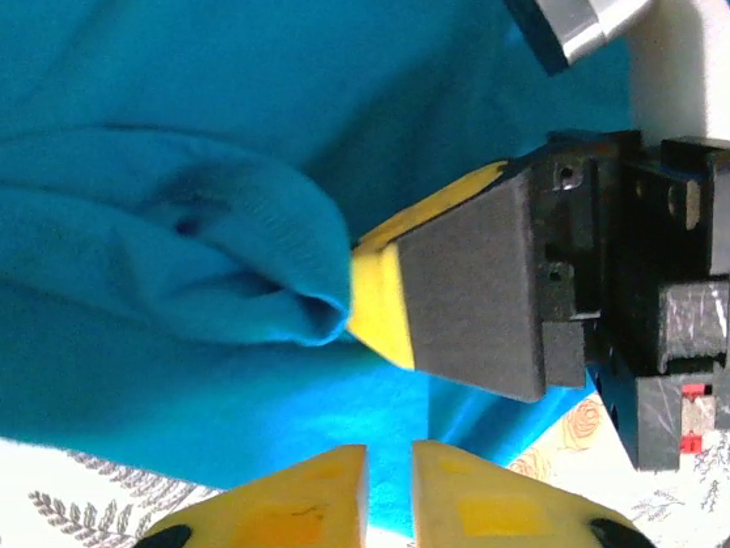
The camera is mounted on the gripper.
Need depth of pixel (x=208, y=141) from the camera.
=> Around 15.6 cm.
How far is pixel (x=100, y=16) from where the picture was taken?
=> Around 14.9 cm.
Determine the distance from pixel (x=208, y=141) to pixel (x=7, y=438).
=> Around 10.0 cm.
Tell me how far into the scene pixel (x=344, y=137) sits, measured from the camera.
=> Around 17.4 cm.
